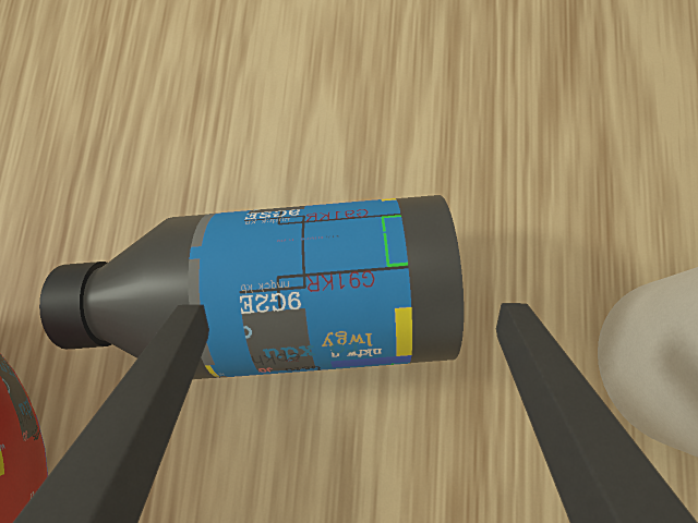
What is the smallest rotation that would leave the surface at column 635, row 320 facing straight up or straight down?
87°
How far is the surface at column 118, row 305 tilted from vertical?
58°
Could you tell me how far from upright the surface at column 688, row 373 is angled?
3°
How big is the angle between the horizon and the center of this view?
78°
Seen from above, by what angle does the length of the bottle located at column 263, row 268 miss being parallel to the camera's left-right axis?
4°
